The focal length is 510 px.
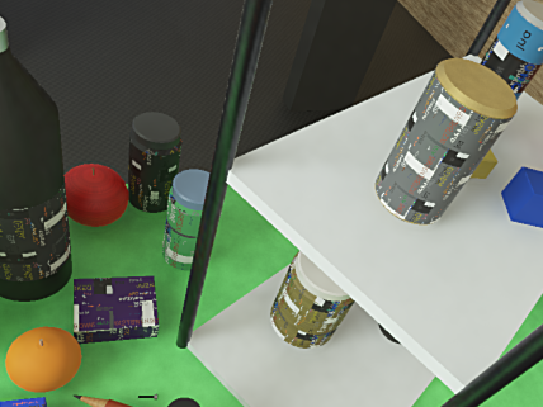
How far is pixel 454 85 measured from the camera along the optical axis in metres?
0.34

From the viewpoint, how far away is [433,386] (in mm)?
646

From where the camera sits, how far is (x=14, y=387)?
547 millimetres

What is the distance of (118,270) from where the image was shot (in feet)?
2.19

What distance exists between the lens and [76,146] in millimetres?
1682

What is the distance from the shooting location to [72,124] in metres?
1.74

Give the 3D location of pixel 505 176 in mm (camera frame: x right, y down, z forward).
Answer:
(245, -29, 503)

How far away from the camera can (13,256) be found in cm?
55.5

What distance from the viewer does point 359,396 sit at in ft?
1.97

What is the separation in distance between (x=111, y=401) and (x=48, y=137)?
0.878ft

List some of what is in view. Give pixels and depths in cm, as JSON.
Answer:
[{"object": "jar", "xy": [308, 304], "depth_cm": 56.1}]

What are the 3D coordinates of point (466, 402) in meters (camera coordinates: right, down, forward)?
(0.131, 0.134, 0.313)
